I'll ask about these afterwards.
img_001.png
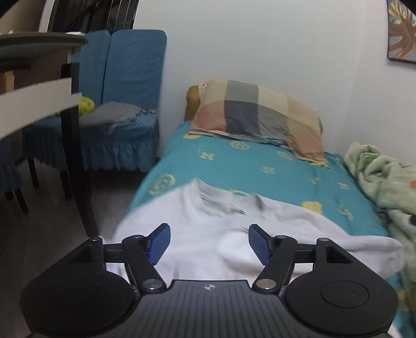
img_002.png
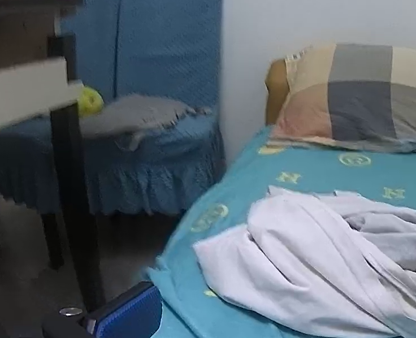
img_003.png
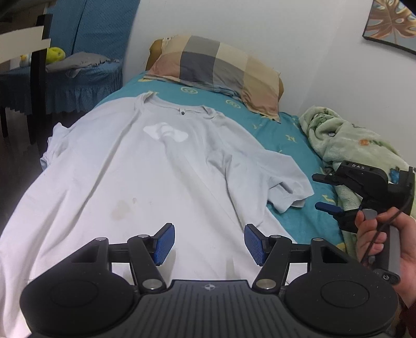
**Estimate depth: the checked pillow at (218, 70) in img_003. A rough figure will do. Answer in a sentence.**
The checked pillow at (218, 70) in img_003 sits 34 inches from the camera.

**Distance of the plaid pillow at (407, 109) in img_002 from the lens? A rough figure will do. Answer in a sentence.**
The depth of the plaid pillow at (407, 109) in img_002 is 40 inches.

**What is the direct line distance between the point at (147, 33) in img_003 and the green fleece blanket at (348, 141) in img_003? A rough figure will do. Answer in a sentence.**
The distance from the point at (147, 33) in img_003 to the green fleece blanket at (348, 141) in img_003 is 48 inches.

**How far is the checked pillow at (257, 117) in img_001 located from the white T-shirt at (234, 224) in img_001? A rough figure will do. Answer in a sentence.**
The white T-shirt at (234, 224) in img_001 lies at a distance from the checked pillow at (257, 117) in img_001 of about 27 inches.

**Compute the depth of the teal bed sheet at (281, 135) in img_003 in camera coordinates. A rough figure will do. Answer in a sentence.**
Relative to the camera, the teal bed sheet at (281, 135) in img_003 sits at a depth of 30 inches.

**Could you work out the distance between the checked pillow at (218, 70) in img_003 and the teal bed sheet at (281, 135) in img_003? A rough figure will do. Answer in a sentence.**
Between the checked pillow at (218, 70) in img_003 and the teal bed sheet at (281, 135) in img_003, the distance is 18 inches.

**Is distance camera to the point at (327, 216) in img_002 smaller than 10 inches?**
No.

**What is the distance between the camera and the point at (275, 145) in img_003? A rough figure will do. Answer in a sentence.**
The point at (275, 145) in img_003 is at a depth of 25 inches.

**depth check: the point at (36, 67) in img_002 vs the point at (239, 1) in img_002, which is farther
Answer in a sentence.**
Given the point at (36, 67) in img_002 and the point at (239, 1) in img_002, the farther one from the lens is the point at (239, 1) in img_002.

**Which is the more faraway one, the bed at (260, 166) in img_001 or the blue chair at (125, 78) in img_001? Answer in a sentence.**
Given the bed at (260, 166) in img_001 and the blue chair at (125, 78) in img_001, the farther one from the lens is the blue chair.

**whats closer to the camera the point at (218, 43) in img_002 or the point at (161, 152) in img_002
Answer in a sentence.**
Between the point at (218, 43) in img_002 and the point at (161, 152) in img_002, the one that comes first in depth is the point at (161, 152) in img_002.

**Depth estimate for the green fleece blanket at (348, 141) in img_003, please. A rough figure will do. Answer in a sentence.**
The green fleece blanket at (348, 141) in img_003 appears at a camera distance of 20 inches.

